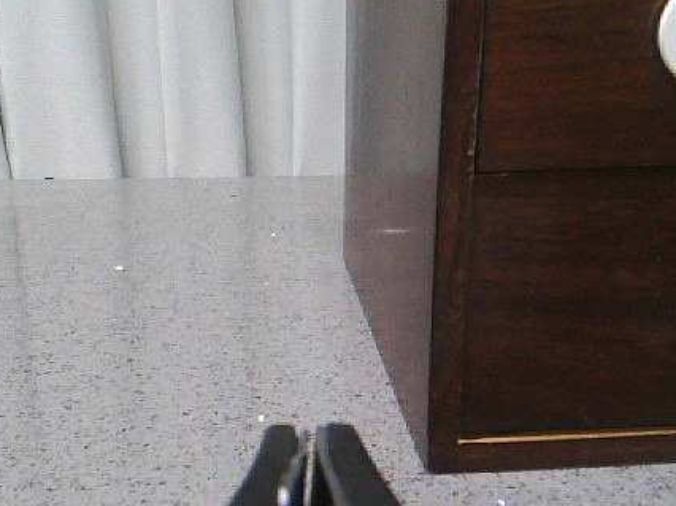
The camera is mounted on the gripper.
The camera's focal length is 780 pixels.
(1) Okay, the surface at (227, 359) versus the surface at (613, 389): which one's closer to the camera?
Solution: The surface at (613, 389).
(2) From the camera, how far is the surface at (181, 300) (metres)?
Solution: 0.463 m.
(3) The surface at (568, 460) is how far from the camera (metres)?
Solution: 0.301 m.
